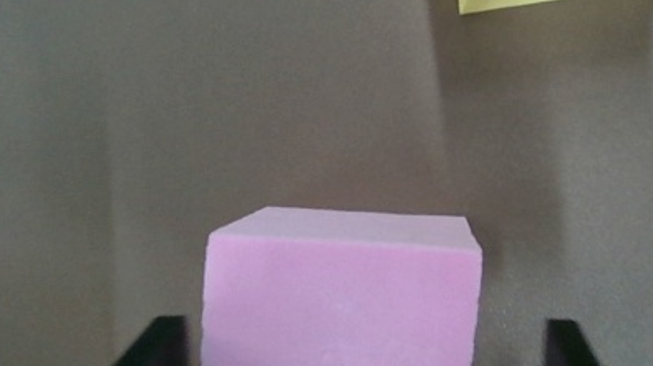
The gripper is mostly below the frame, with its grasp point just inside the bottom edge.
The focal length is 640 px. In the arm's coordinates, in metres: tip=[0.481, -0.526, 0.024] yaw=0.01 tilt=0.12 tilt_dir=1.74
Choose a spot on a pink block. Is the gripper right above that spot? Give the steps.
Pink block: pixel (340, 312)
Going straight down, the gripper lands at: (365, 359)
Offset right in the image: about -0.003 m
Offset up in the image: about 0.020 m
Image right, in the arm's axes = (cos(yaw), sin(yaw)) = (cos(0.01), sin(0.01)) = (1.000, 0.010)
Image up, in the arm's axes = (-sin(yaw), cos(yaw)) = (-0.010, 1.000)
Move = offset right * image right + offset up * image up = -0.003 * (1.000, 0.010) + 0.020 * (-0.010, 1.000) = (-0.003, 0.020) m
Goal = tip + move = (0.481, -0.526) + (-0.003, 0.020) = (0.478, -0.506) m
Length of the move = sqrt((-0.003)^2 + 0.020^2) = 0.02022 m
Lined up (within 0.02 m)? 0.02022 >= 0.02, so no
